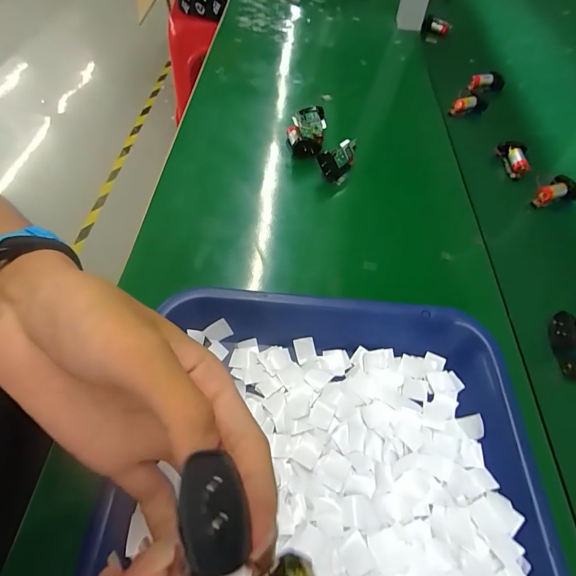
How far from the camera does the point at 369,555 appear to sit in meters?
0.19

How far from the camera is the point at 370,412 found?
25.2 centimetres

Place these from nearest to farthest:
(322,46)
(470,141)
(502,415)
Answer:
(502,415) < (470,141) < (322,46)

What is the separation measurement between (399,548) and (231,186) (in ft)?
1.09

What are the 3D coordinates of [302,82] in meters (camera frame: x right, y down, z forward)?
(0.021, -0.296, 0.518)

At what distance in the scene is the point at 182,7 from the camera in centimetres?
122.3

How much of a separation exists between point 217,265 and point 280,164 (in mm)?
160

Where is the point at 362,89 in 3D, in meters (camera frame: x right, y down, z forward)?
(0.110, -0.294, 0.530)

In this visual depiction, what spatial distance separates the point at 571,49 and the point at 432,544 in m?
0.84

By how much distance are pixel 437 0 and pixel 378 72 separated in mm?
402

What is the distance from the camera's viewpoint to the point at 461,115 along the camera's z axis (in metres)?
0.51

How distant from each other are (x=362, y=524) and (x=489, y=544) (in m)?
0.07

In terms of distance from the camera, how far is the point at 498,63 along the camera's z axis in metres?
0.60

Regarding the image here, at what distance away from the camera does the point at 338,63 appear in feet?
1.78

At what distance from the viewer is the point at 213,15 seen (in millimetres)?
1193

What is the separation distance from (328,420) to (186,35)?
57.98 inches

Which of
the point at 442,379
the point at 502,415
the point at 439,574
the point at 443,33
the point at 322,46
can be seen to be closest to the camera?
the point at 439,574

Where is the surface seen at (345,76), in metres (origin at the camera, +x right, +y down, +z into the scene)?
(0.085, -0.313, 0.531)

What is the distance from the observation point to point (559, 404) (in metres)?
0.30

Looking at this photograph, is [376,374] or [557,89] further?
[557,89]

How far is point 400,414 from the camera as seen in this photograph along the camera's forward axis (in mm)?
253

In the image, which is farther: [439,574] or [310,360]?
[310,360]

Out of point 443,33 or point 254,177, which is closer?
point 254,177
